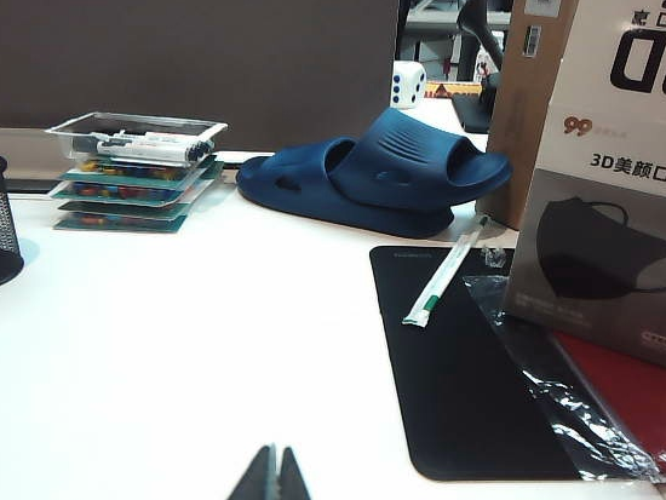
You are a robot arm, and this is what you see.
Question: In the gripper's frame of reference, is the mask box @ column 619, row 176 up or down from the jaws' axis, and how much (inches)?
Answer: down 2.7 inches

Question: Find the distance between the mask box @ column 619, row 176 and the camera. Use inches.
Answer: about 14.2 inches

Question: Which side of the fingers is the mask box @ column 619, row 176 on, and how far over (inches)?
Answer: right 7.6 inches

